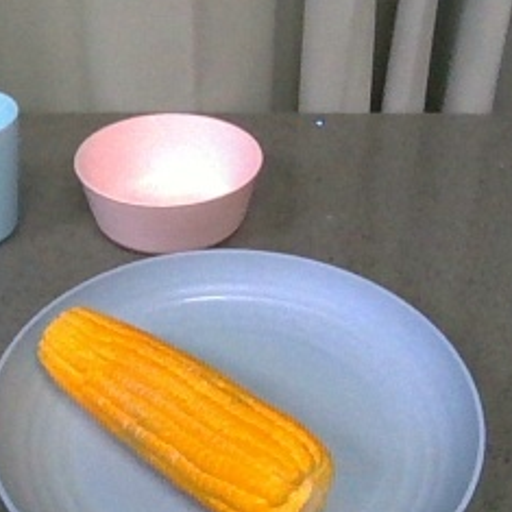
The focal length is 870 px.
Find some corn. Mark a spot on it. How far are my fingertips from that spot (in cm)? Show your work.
Where the fingertips would meet: pixel (256, 443), depth ≈ 10.0 cm
Corn: pixel (247, 460), depth ≈ 34.9 cm
Ahead = object depth - fingertip depth = 34.9 - 10.0 = 24.9 cm
Right of the fingertips ≈ 1.6 cm
Down from the fingertips ≈ 6.3 cm
Distance = sqrt(ahead^2 + right^2 + down^2) = sqrt(24.9^2 + 1.6^2 + 6.3^2) = 25.7 cm
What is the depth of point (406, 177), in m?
0.64
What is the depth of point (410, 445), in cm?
40.5
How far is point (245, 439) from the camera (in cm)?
35.6
